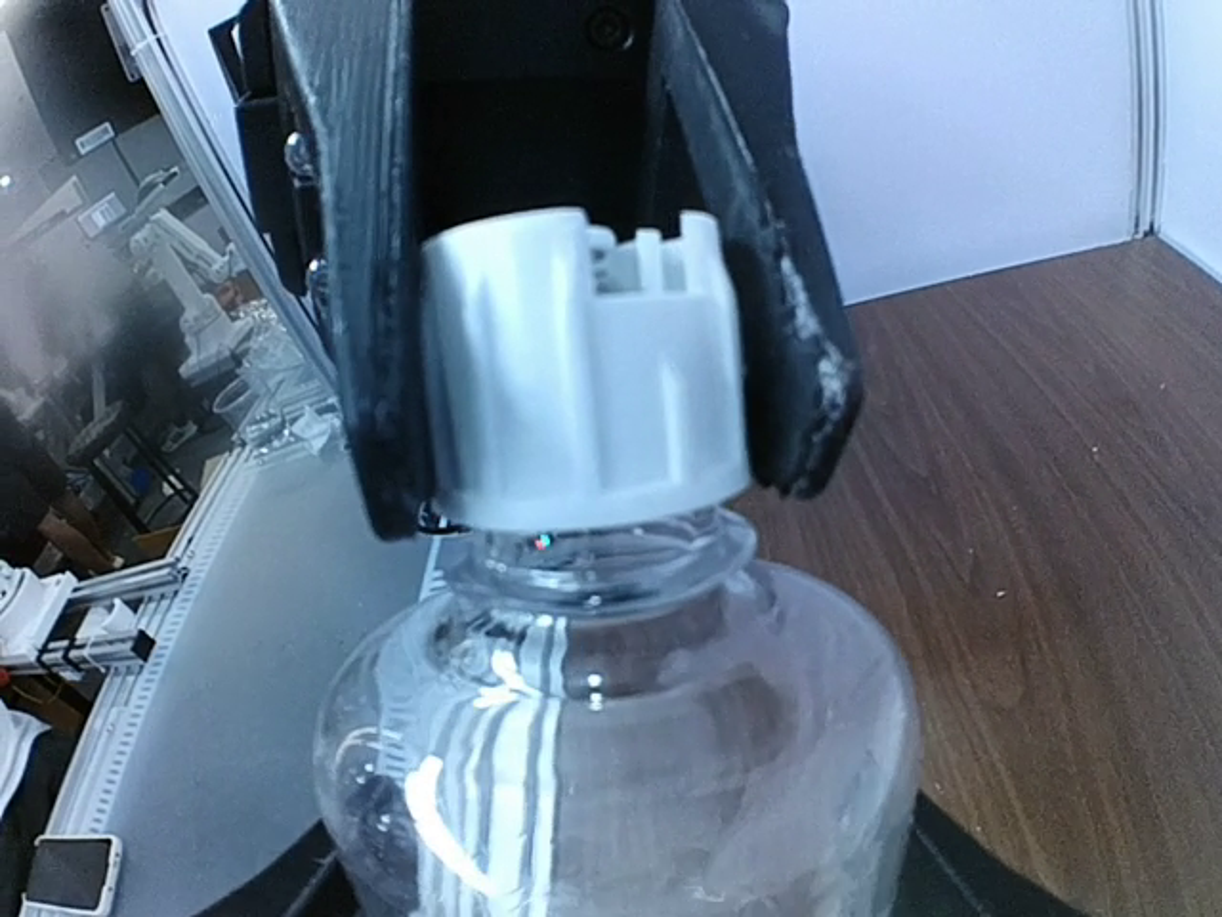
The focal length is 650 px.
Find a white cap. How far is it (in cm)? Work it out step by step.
Pixel: (583, 371)
Endpoints: (571, 209), (596, 527)
Span in pixels = sqrt((596 - 571)**2 + (527 - 209)**2) = 319 px
Real span ~ 2.6 cm
Depth = focal length * real span / span in pixels = 650 * 2.6 / 319 = 5.3 cm
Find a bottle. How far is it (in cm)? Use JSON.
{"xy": [611, 765], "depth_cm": 5.3}
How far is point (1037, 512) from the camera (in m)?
0.373
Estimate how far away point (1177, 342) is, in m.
0.427
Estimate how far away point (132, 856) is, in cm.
36.6
